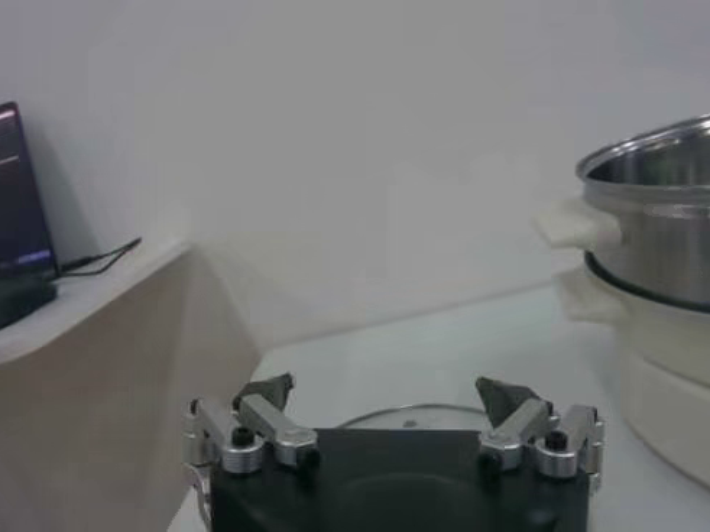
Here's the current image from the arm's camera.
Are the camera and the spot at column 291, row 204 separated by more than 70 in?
No.

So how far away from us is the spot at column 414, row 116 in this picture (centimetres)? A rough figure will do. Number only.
66

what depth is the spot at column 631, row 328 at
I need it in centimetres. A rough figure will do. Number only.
33

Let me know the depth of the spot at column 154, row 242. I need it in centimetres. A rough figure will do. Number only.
75

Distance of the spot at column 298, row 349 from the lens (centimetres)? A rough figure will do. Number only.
74

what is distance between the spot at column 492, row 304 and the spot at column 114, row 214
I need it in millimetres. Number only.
597

